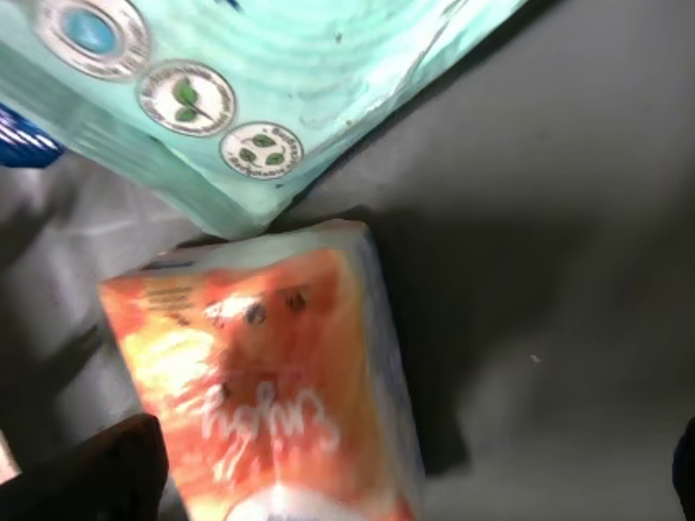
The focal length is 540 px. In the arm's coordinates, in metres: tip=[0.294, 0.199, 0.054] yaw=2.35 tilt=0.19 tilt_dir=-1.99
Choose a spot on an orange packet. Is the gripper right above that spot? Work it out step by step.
Orange packet: pixel (250, 321)
Where the gripper would land: (422, 354)
Gap right in the image ≈ -0.030 m
Gap up in the image ≈ 0.020 m
Image right, in the arm's axes = (cos(yaw), sin(yaw)) = (cos(2.35), sin(2.35)) = (-0.703, 0.711)
Image up, in the arm's axes = (-sin(yaw), cos(yaw)) = (-0.711, -0.703)
Move = gap right * image right + gap up * image up = -0.030 * (-0.703, 0.711) + 0.020 * (-0.711, -0.703) = (0.007, -0.035) m
Goal = tip + move = (0.294, 0.199) + (0.007, -0.035) = (0.301, 0.164) m
Distance to move = sqrt(0.007^2 + (-0.035)^2) = 0.036 m
Lined up (within 0.02 m)? 0.036 >= 0.02, so no
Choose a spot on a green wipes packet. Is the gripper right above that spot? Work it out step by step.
Green wipes packet: pixel (209, 73)
Where the gripper would land: (422, 354)
Gap right in the image ≈ -0.031 m
Gap up in the image ≈ 0.063 m
Image right, in the arm's axes = (cos(yaw), sin(yaw)) = (cos(2.35), sin(2.35)) = (-0.703, 0.711)
Image up, in the arm's axes = (-sin(yaw), cos(yaw)) = (-0.711, -0.703)
Move = gap right * image right + gap up * image up = -0.031 * (-0.703, 0.711) + 0.063 * (-0.711, -0.703) = (-0.023, -0.066) m
Goal = tip + move = (0.294, 0.199) + (-0.023, -0.066) = (0.271, 0.133) m
Distance to move = sqrt((-0.023)^2 + (-0.066)^2) = 0.070 m
Lined up (within 0.02 m)? 0.070 >= 0.02, so no
